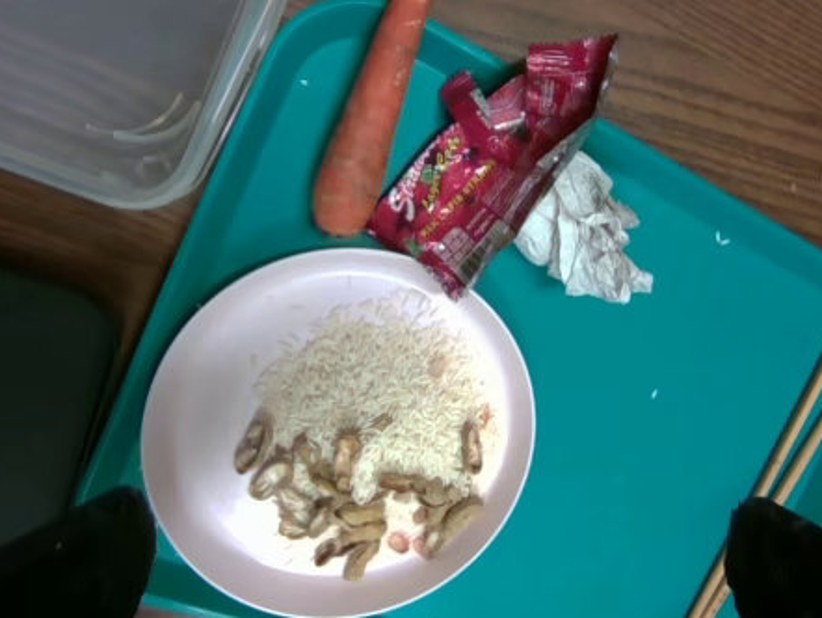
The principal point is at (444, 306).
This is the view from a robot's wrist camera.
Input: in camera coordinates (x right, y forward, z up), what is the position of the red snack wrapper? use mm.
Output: (4, 285, 44)
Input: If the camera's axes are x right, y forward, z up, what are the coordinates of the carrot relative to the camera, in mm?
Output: (-38, 260, 58)
